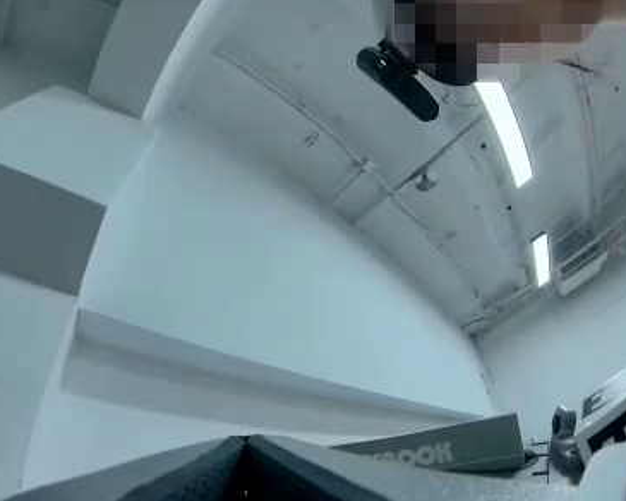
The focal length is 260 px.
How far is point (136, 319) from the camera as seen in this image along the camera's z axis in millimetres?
490

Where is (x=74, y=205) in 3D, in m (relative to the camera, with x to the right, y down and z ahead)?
(-0.454, -0.118, 0.381)

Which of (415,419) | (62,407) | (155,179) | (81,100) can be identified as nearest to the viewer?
(62,407)

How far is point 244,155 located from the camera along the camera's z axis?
70.68 inches

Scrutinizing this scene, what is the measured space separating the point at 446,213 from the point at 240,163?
2341 millimetres

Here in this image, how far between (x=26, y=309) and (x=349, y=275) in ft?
5.234

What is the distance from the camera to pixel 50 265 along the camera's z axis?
354mm

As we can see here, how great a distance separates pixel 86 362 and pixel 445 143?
2.885 meters

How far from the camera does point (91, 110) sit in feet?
2.001

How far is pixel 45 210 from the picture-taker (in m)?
0.346

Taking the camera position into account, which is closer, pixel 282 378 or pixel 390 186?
pixel 282 378

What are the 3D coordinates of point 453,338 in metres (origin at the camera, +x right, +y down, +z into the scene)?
(1.900, 1.068, 3.267)

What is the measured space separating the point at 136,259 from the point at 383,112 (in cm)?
218.6

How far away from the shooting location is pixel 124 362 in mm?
518

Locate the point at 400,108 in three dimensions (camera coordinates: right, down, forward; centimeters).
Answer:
(74.3, -115.7, 212.8)

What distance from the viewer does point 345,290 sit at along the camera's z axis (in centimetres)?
149.8

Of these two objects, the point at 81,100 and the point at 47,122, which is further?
the point at 81,100

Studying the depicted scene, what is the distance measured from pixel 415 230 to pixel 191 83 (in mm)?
2343

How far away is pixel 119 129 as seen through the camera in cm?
64.3

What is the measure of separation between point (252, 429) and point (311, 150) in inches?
74.98

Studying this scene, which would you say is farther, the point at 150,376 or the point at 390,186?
the point at 390,186

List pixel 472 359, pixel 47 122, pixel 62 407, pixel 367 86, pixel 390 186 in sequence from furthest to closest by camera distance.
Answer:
pixel 472 359, pixel 390 186, pixel 367 86, pixel 47 122, pixel 62 407

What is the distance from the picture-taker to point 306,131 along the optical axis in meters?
1.923
